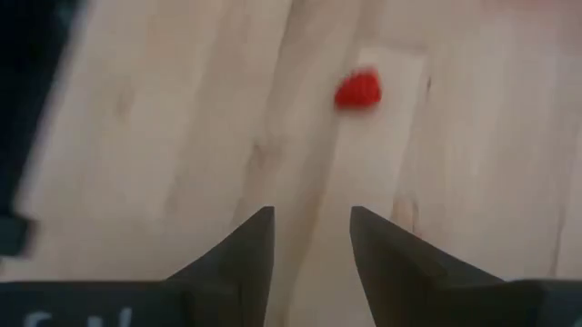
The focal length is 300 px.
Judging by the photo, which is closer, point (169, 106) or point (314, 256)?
point (314, 256)

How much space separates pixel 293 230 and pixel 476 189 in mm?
109

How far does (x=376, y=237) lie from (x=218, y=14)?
0.185m

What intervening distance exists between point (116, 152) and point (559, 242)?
271 mm

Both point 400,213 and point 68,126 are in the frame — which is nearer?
point 400,213

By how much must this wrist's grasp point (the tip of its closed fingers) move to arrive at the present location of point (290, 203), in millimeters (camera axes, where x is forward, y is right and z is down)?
(70, -9, 4)

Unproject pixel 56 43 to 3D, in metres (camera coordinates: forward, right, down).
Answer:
(0.209, -0.166, -0.088)

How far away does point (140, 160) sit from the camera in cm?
19.2

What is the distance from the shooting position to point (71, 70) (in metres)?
0.205

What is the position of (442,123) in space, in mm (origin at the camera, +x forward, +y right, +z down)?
(176, 92, -26)

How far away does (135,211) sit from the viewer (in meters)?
0.188

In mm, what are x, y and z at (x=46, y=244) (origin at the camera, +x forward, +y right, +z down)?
(193, -160, 53)

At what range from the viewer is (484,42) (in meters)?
0.180

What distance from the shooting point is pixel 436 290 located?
0.056 meters

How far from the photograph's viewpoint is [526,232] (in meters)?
0.164

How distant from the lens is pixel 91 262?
0.618ft

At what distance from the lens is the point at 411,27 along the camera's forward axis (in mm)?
185

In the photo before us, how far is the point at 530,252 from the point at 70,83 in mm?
309

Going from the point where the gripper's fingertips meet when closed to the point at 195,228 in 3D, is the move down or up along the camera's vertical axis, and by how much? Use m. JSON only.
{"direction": "down", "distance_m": 0.021}

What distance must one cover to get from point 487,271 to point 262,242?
0.499ft

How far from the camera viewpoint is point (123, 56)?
203 millimetres

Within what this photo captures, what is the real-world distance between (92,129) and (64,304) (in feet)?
0.654

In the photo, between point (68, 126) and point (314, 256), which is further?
point (68, 126)

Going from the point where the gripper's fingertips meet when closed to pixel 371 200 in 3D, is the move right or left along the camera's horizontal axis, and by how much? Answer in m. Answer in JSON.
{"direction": "right", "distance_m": 0.038}

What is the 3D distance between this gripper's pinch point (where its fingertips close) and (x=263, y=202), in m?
0.076
